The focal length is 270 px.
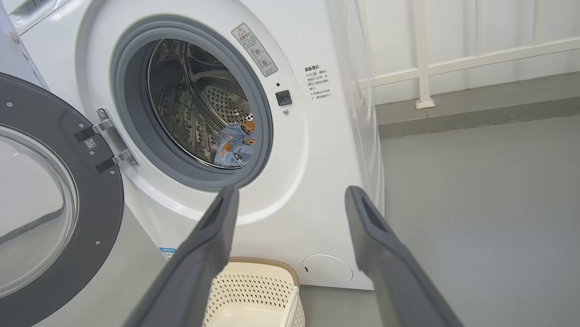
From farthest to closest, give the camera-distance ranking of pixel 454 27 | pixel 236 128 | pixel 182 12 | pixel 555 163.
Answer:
pixel 454 27 → pixel 555 163 → pixel 236 128 → pixel 182 12

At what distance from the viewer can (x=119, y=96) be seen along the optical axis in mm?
468

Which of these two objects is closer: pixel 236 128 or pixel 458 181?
pixel 236 128

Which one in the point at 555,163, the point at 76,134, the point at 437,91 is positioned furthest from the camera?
the point at 437,91

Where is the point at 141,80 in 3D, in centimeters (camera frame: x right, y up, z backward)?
(-28.2, 15.7, -49.0)

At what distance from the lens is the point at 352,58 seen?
40.6 centimetres

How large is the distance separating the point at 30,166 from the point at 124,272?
555 mm

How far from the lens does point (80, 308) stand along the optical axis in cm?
74.5

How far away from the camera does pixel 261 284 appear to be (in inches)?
22.63

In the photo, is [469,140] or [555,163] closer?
[555,163]

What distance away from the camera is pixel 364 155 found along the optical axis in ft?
1.39

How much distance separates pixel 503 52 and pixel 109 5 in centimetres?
120.3

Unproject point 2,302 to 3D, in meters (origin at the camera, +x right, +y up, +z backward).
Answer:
(-0.458, -0.223, -0.399)

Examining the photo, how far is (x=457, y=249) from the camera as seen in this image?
1.944 feet

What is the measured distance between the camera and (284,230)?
0.51 m

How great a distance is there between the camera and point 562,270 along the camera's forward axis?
19.18 inches

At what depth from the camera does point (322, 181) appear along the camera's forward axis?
1.402 ft

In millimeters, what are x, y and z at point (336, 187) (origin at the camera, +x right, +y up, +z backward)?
(73, -38, -426)

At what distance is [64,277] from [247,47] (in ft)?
1.68

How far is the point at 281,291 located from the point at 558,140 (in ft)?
3.14

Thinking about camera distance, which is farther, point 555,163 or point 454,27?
point 454,27

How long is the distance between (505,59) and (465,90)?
189mm

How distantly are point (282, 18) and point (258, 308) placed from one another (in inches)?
22.38
